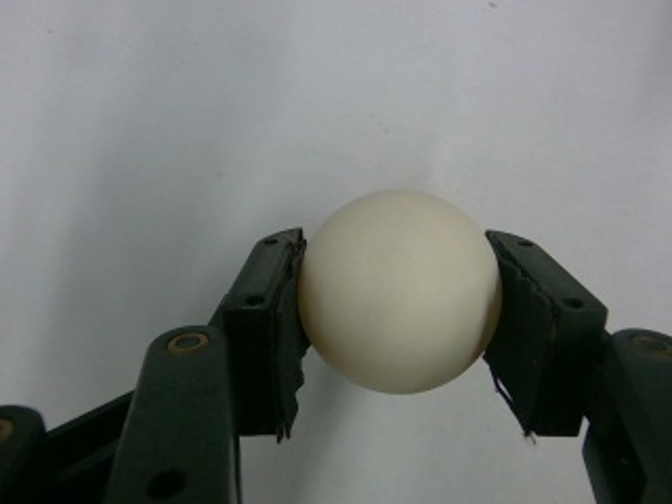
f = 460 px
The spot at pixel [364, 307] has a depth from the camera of 6.8 cm.
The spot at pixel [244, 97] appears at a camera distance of 14.4 cm.
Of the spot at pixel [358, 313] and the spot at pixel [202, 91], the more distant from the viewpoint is the spot at pixel [202, 91].
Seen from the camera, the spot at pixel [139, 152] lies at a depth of 14.3 cm.
